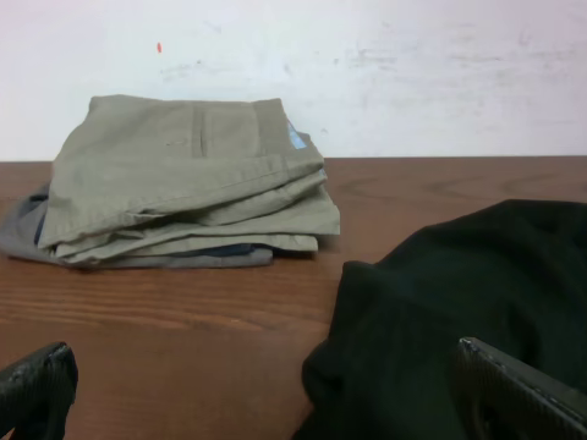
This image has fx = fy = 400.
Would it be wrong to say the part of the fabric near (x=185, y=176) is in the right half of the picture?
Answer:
yes
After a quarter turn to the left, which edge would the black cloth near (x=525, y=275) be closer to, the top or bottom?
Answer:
top
